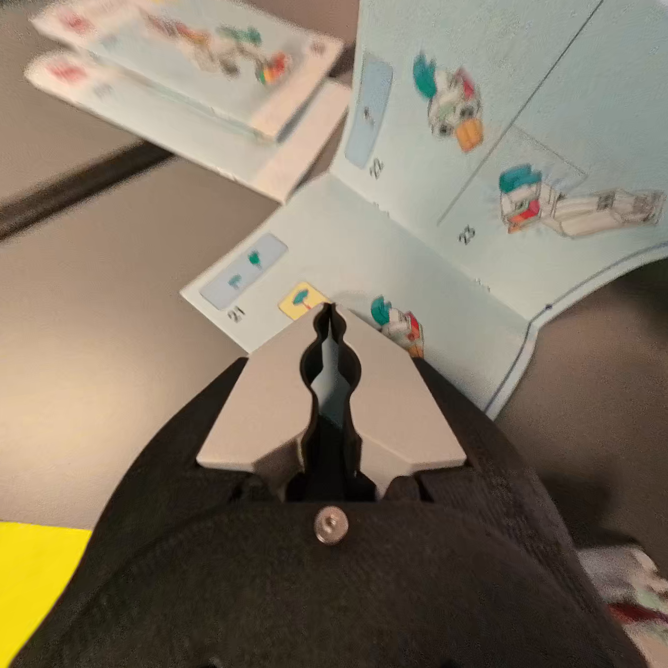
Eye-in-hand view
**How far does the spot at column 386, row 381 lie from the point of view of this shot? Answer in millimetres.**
~87 mm

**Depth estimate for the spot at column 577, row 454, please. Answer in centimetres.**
~15.5 cm

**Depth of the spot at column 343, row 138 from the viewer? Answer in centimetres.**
~16.8 cm

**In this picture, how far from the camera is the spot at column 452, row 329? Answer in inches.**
~6.5 in

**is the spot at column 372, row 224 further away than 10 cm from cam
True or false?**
true

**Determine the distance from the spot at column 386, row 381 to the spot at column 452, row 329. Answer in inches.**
~3.8 in

